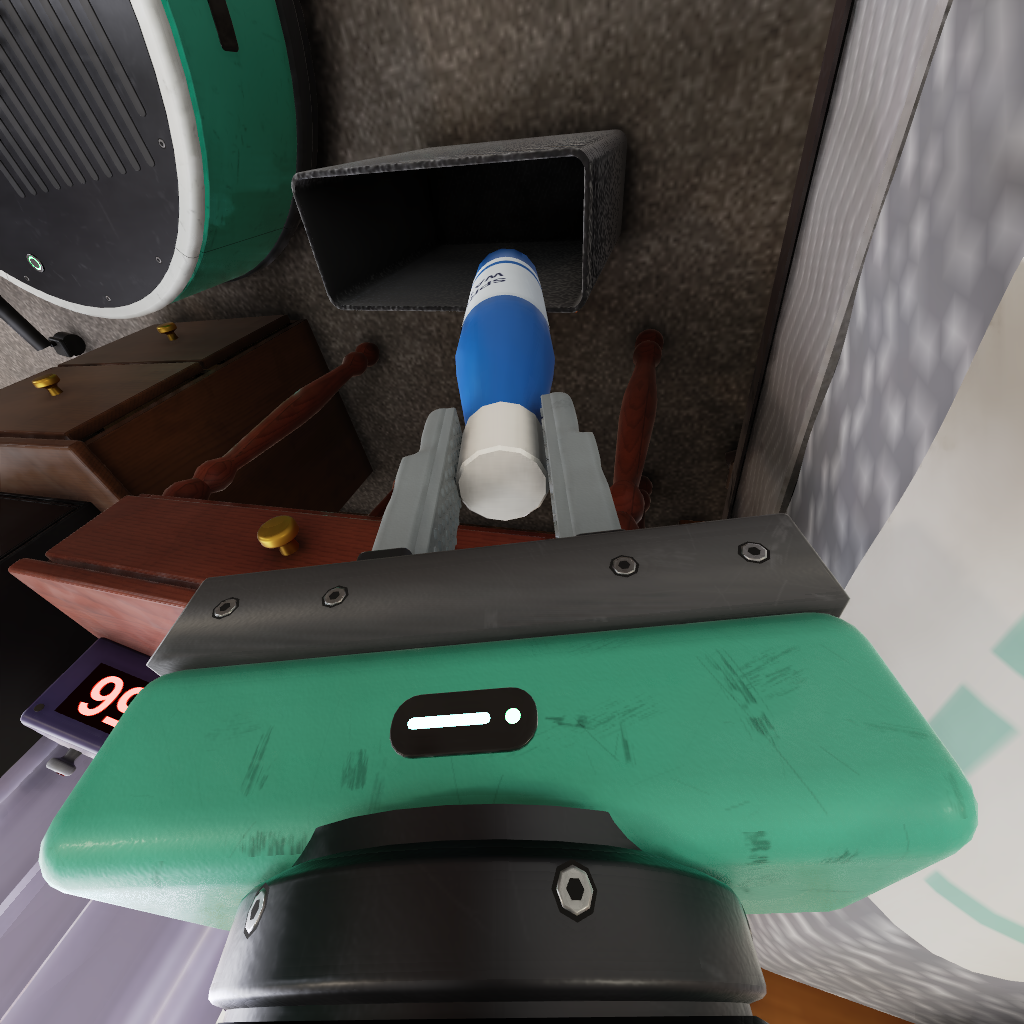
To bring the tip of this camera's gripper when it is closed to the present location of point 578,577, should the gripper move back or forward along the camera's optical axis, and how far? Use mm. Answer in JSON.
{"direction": "back", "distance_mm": 89}

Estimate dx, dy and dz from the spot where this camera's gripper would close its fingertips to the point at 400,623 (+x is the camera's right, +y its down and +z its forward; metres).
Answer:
(-0.014, 0.050, -0.091)

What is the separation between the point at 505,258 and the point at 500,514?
213 mm

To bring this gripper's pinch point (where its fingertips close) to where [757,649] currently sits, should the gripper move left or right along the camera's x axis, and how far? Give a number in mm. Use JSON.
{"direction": "right", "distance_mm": 36}

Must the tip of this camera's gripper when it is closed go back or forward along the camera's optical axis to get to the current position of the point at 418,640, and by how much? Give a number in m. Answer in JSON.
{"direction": "back", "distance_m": 0.094}

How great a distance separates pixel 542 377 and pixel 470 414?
1.49 inches

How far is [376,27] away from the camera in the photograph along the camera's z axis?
0.534m

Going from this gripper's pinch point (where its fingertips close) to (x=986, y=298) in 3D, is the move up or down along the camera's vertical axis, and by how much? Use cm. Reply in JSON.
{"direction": "up", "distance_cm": 3.2}

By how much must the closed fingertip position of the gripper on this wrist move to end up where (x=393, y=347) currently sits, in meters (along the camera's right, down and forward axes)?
(-0.220, -0.278, 0.662)

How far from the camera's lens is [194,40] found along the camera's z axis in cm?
40.6

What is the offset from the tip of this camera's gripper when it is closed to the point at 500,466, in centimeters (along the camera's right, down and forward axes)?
(0.0, 1.8, -2.9)

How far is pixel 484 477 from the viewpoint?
13.5 centimetres

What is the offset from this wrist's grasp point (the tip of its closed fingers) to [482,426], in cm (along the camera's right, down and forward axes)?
(-0.6, 0.5, -2.1)

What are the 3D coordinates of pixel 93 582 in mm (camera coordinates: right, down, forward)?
(-359, 61, 375)

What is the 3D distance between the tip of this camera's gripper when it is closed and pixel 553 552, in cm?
9.4

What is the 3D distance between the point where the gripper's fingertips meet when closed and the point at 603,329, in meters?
0.610

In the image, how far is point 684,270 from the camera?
610mm

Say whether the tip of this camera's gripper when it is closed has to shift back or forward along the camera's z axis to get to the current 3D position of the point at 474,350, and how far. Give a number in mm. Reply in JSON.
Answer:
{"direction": "forward", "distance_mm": 22}

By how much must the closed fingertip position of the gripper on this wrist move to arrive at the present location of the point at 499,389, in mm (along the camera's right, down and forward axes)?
(-1, -12, -4)

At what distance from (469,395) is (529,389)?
2.3 cm
